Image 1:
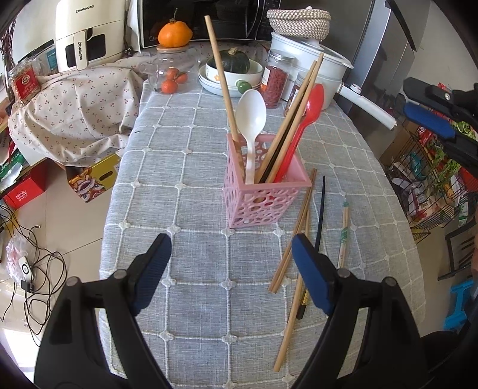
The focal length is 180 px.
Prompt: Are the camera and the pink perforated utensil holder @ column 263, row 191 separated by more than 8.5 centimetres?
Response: Yep

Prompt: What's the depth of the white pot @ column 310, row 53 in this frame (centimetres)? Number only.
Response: 30

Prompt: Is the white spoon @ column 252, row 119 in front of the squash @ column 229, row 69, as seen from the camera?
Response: Yep

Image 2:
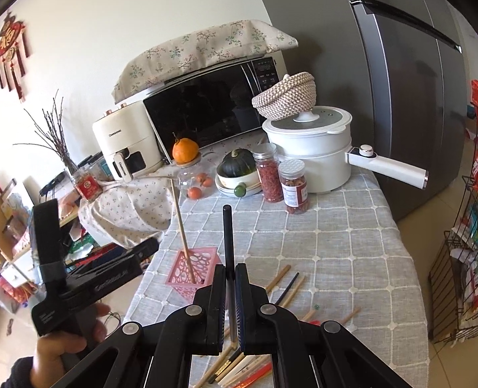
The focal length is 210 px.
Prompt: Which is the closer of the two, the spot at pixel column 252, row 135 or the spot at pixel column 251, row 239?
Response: spot at pixel column 251, row 239

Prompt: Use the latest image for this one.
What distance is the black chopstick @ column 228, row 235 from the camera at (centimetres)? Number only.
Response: 13

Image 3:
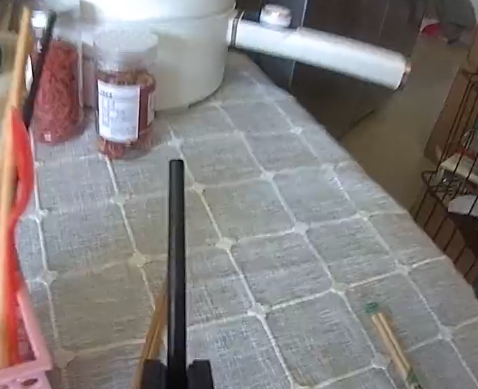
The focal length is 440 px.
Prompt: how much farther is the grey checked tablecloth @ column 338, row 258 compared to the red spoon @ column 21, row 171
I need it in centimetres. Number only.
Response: 20

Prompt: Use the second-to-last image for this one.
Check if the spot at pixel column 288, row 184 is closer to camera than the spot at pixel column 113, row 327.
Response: Yep

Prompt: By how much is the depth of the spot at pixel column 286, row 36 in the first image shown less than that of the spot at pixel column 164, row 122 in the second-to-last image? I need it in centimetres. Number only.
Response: 27

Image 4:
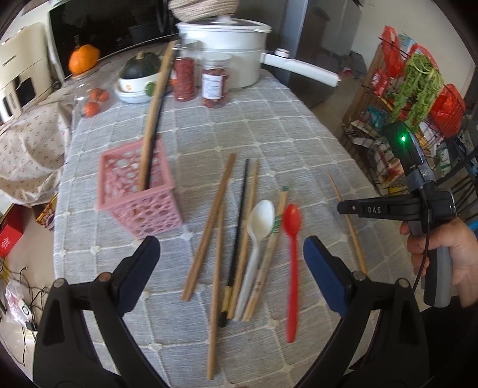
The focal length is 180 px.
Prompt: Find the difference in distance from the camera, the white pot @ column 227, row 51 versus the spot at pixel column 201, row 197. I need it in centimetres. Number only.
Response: 6

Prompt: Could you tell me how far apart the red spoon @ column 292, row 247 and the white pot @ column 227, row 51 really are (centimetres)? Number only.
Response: 40

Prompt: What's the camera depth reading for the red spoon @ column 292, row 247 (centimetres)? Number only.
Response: 22

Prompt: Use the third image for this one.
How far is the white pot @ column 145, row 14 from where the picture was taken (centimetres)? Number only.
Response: 39

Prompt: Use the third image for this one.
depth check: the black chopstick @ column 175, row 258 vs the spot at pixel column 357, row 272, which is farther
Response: spot at pixel column 357, row 272

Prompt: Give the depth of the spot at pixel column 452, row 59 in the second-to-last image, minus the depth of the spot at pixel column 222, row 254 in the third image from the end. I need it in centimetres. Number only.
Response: 161

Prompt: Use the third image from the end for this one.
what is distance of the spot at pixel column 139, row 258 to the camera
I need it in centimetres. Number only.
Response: 18

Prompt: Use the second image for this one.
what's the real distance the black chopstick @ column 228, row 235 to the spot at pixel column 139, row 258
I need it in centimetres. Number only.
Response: 11

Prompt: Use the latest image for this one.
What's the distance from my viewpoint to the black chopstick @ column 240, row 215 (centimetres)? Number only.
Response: 25

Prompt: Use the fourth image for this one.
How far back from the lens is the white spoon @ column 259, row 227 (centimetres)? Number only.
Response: 24

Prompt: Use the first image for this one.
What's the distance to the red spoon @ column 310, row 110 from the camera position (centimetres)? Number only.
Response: 17

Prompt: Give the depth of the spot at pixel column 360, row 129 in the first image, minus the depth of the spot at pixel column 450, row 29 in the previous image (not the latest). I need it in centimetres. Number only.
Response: -142

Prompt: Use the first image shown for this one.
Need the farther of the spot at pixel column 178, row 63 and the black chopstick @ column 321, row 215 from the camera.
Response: spot at pixel column 178, row 63

